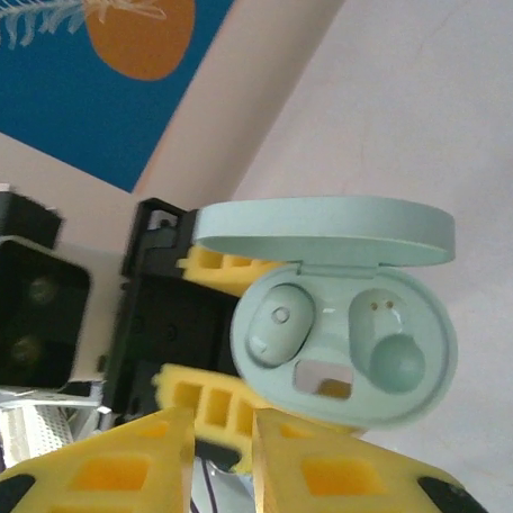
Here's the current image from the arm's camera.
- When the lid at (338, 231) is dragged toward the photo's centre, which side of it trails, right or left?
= right
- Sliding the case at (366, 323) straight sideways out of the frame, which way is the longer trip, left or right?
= left
